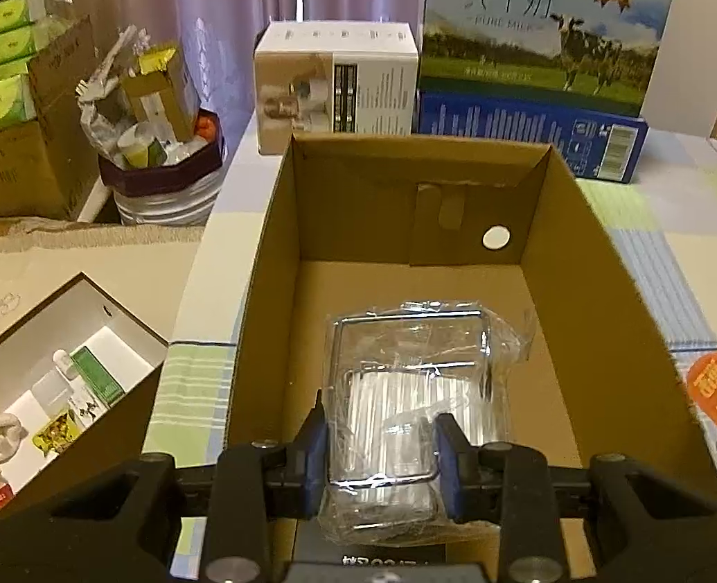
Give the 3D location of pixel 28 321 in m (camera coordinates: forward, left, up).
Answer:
(0.640, 0.479, -0.042)

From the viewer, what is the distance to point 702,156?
26.71 inches

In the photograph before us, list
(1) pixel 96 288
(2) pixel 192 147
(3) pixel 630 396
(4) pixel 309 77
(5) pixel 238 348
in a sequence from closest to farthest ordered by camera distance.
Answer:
(5) pixel 238 348, (3) pixel 630 396, (4) pixel 309 77, (1) pixel 96 288, (2) pixel 192 147

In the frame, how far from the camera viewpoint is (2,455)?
0.571 meters

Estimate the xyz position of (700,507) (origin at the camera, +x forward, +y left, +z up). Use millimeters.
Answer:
(68, -57, -37)

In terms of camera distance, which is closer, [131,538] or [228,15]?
[131,538]

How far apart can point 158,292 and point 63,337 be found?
0.186 m

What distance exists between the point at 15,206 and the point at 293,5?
3.158 feet

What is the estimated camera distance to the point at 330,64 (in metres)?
0.528

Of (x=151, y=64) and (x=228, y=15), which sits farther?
(x=228, y=15)

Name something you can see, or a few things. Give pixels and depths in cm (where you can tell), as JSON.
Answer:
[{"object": "plastic-wrapped wire rack", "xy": [413, 392]}, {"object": "open cardboard box", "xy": [600, 247], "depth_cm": 31.0}]

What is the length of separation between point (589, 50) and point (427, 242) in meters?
0.297

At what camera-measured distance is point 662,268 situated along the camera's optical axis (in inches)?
18.89

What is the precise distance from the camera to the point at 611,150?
56.5 cm

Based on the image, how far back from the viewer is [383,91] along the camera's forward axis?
55.1cm

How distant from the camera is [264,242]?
29.1 centimetres

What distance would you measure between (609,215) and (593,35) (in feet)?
0.685

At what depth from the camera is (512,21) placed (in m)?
0.475
